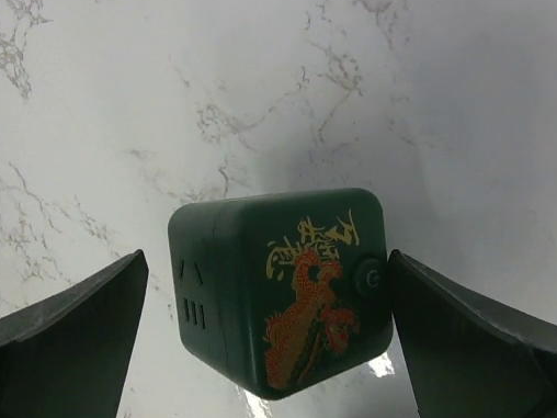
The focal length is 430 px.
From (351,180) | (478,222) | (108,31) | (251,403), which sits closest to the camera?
(478,222)

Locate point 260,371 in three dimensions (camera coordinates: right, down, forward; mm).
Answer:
(-5, 42, 112)

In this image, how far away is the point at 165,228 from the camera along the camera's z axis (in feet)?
0.741

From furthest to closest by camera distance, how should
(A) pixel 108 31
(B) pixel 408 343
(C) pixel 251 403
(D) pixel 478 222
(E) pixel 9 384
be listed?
(A) pixel 108 31 > (C) pixel 251 403 > (D) pixel 478 222 > (B) pixel 408 343 > (E) pixel 9 384

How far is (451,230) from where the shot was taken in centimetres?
15.8

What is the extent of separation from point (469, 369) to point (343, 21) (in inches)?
5.31

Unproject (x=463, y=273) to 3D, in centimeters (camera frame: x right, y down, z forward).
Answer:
(6.7, 2.4, 15.7)

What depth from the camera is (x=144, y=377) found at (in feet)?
0.803

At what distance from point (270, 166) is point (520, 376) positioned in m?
0.136

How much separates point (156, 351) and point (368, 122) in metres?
0.169

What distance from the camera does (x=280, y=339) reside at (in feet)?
0.380

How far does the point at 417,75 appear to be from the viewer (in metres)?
0.158

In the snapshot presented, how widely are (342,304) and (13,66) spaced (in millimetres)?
276

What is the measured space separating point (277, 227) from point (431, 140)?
75 mm

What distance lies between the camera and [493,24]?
145 mm

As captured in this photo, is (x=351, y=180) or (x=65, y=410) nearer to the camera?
(x=65, y=410)

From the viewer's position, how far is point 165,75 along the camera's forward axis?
0.216m

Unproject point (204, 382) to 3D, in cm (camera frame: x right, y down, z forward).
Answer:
(-3.8, 9.0, 22.3)

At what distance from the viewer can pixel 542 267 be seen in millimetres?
145

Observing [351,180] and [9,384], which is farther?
[351,180]

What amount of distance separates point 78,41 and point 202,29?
92mm

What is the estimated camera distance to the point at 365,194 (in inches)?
5.37

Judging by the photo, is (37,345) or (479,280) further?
(479,280)
